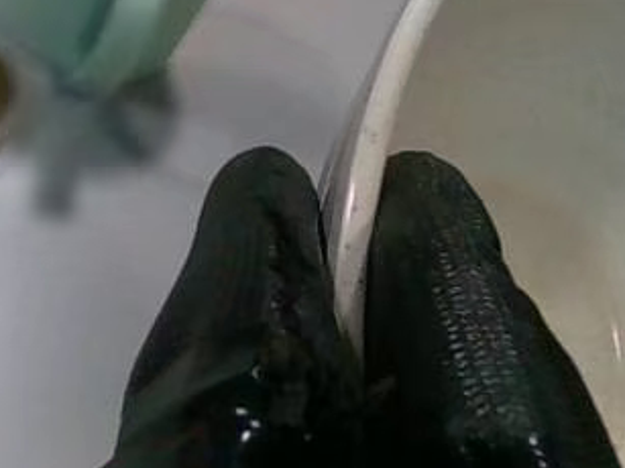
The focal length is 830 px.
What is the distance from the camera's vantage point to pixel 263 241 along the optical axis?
0.231ft

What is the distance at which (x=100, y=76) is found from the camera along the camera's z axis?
0.255 meters

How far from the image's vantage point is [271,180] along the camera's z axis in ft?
0.255

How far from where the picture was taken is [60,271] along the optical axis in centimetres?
24.7

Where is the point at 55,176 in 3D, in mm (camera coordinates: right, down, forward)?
(-84, -19, 265)

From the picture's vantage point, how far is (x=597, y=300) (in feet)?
0.583

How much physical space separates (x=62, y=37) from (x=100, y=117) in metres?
0.032

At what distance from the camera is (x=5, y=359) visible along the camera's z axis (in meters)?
0.222

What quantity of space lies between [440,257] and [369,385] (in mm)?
12

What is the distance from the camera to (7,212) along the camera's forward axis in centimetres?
24.7

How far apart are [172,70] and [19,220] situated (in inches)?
4.17

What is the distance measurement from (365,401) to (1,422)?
6.68 inches

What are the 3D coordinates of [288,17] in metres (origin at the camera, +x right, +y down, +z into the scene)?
(-0.012, -0.106, 0.395)

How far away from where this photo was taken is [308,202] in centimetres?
7.8

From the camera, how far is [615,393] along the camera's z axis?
17.7 cm

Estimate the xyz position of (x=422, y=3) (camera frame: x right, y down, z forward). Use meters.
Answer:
(0.012, -0.025, 0.088)

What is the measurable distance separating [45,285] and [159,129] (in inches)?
3.38

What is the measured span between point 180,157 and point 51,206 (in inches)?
2.32
